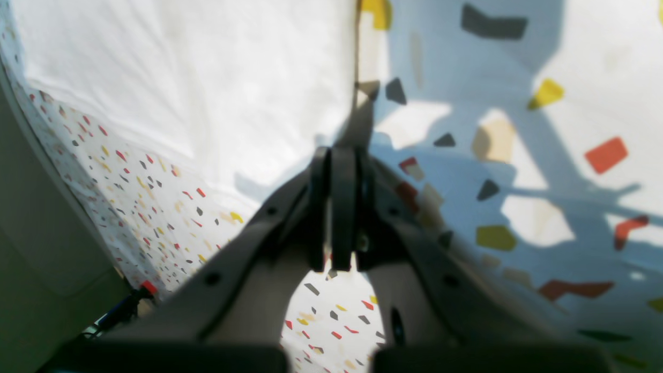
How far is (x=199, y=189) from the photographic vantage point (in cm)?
21.5

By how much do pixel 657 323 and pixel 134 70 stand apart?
26.1 cm

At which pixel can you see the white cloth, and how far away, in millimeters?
(178, 73), 152 millimeters

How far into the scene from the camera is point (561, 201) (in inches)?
3.20

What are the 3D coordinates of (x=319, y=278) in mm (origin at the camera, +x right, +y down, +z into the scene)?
(-7, 59, 187)

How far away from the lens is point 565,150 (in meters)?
0.074

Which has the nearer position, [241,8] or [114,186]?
[241,8]

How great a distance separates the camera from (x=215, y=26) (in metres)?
0.121

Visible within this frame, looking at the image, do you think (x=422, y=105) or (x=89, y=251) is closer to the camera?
(x=422, y=105)

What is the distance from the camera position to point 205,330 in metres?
0.052

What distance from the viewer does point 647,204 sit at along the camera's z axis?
2.77 inches

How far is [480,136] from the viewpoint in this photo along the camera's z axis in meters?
0.085

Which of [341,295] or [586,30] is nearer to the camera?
[586,30]

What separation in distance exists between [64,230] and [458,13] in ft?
2.286

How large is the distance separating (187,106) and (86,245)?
1.901 ft

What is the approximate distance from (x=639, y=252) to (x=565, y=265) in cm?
1.9

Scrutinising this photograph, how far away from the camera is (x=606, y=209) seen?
0.076 m

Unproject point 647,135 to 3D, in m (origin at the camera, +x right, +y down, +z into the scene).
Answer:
(0.073, -0.012, 0.064)
